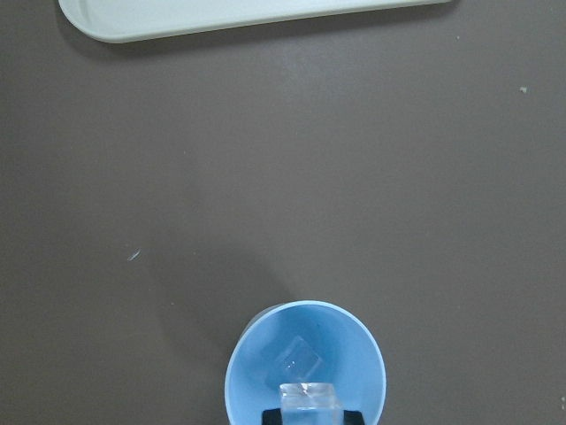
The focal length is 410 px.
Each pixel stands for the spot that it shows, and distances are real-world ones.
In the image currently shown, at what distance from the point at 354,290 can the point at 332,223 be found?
0.159 ft

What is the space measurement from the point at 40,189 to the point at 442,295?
0.916ft

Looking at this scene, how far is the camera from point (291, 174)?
28.6 centimetres

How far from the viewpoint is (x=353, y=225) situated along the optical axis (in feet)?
0.95

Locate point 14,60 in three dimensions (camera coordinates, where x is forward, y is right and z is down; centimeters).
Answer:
(26.7, -17.6, -10.1)

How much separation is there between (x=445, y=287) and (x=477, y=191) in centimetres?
7.6

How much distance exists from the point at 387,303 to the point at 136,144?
0.20m

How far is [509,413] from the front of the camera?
0.29m

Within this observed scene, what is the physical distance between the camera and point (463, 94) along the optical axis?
314mm

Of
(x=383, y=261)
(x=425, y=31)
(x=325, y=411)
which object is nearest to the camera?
(x=325, y=411)

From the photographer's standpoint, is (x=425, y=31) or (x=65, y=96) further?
(x=425, y=31)

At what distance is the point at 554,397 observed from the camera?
29.6 cm

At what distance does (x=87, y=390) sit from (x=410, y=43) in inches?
12.88

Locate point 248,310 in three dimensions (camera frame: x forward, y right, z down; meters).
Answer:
(0.271, -0.023, 0.063)

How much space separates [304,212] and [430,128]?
0.380 ft

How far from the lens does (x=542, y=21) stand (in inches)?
13.11

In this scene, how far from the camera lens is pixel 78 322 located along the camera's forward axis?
255mm

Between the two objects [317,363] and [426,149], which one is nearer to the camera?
[317,363]

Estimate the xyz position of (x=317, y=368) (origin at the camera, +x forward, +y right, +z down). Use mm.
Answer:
(260, 21, 97)

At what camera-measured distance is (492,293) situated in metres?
0.30

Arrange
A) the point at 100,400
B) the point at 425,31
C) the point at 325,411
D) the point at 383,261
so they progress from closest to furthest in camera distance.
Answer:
the point at 325,411 → the point at 100,400 → the point at 383,261 → the point at 425,31

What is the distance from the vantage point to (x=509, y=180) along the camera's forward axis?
0.31 meters

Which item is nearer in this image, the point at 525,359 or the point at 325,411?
the point at 325,411
